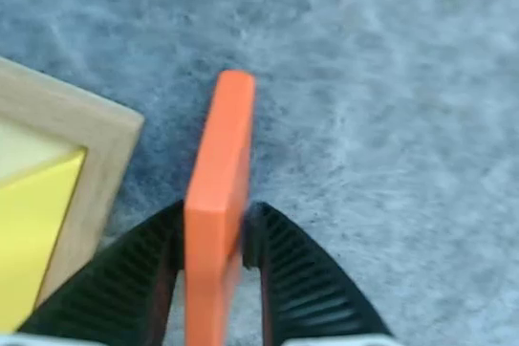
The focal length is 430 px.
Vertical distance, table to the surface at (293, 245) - 2 centimetres.
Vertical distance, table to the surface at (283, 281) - 3 centimetres.
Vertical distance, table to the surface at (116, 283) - 3 centimetres.
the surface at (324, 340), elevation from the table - 5 centimetres.
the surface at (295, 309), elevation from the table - 4 centimetres.
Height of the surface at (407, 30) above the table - 0 centimetres.
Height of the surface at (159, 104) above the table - 0 centimetres.
